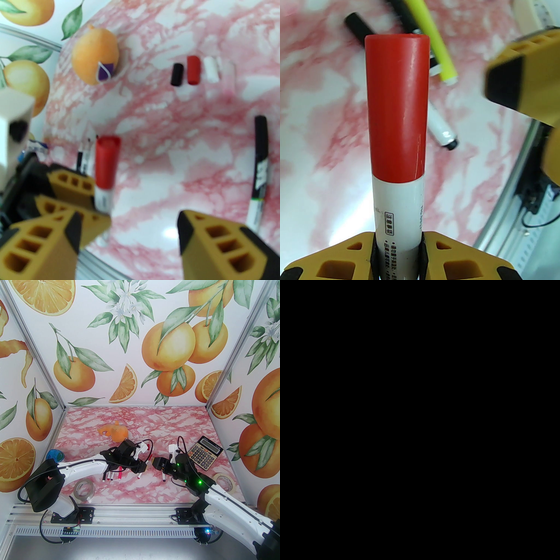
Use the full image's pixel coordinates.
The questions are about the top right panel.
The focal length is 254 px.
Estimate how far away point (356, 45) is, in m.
0.199
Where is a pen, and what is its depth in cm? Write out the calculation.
Pixel: (397, 209)
Opposite edges: (371, 170), (424, 170)
Apparent size = 424 − 371 = 53 px
True size ≈ 1.4 cm
Depth = focal length × true size ÷ apparent size = 254 × 1.4 ÷ 53 = 6.7 cm
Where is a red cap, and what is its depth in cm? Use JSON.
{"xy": [396, 105], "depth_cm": 5.9}
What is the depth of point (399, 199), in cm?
6.6
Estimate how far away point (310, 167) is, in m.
0.166
